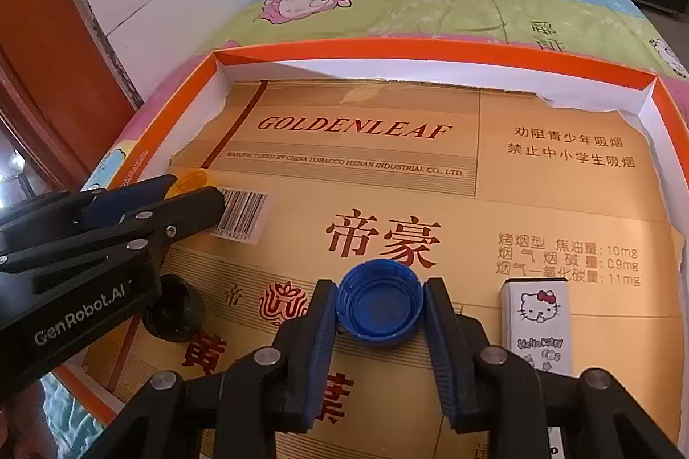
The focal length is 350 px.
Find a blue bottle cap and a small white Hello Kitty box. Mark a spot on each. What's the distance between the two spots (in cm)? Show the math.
Blue bottle cap: at (381, 303), depth ≈ 12.0 cm
Small white Hello Kitty box: at (538, 323), depth ≈ 10.7 cm
Gap across the image ≈ 5.4 cm
Depth gap = 12.0 − 10.7 = 1.3 cm
Distance = √(gap across the image² + depth gap²) = √(5.4² + 1.3²) = 5.6 cm
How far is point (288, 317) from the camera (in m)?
0.13
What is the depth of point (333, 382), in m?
0.12
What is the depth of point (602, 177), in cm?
15.2
